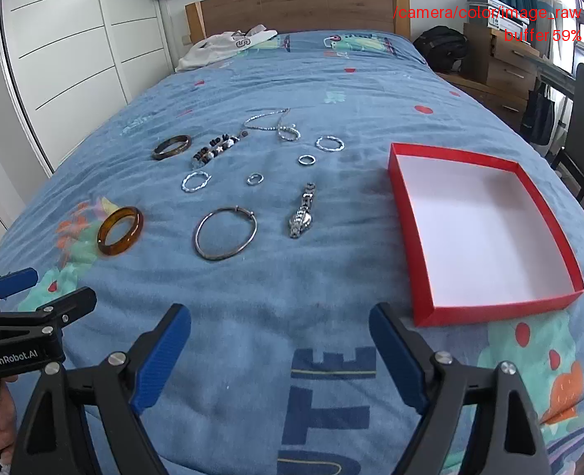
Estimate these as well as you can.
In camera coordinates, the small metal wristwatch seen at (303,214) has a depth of 254 mm.
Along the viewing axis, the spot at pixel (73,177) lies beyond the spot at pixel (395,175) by 157 mm.
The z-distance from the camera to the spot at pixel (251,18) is 1257 mm.
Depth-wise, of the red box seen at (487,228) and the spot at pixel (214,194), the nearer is the red box seen at (487,228).
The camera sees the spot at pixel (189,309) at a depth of 200 mm.
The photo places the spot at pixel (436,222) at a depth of 239 mm.
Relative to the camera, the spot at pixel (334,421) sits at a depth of 137 mm.
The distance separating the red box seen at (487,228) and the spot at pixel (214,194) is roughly 327 mm.
